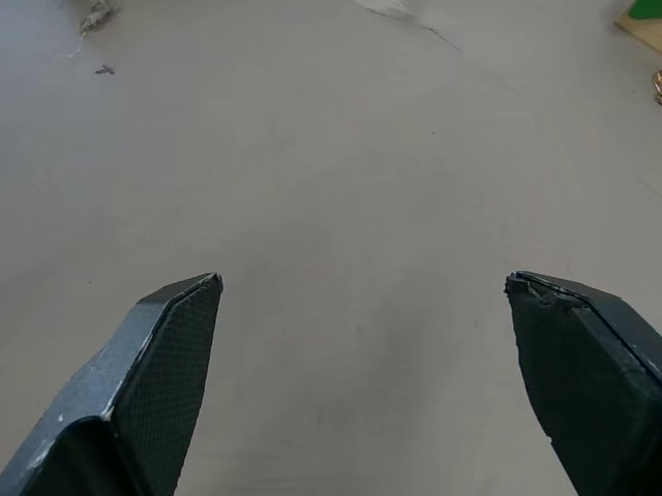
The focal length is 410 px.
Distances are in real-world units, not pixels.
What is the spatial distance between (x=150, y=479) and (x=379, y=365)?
0.355ft

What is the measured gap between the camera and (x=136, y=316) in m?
0.07

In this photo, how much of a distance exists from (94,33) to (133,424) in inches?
10.36

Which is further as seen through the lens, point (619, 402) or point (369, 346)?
point (369, 346)

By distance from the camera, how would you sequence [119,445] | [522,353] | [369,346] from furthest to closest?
[369,346] > [522,353] > [119,445]

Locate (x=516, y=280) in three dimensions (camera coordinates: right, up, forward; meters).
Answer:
(0.045, -0.008, 0.097)

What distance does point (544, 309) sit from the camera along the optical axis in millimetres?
82

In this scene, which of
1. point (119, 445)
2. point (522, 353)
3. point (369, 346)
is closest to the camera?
point (119, 445)

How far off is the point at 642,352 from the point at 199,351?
8.0 centimetres

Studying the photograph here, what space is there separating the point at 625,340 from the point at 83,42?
0.29 meters

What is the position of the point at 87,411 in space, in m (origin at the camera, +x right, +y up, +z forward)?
(-0.033, -0.023, 0.055)

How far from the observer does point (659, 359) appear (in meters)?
0.06

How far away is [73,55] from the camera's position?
9.04 inches

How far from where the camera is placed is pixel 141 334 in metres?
0.07

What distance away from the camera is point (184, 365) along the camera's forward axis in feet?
0.26

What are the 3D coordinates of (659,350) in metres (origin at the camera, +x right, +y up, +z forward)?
(0.051, -0.016, 0.061)

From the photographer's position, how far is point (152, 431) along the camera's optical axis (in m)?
0.06

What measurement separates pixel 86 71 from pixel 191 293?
0.21 meters

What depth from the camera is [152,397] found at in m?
0.06

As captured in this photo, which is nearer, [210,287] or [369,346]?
[210,287]

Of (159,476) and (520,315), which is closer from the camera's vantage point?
(159,476)

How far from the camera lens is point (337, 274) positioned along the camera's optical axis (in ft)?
0.59
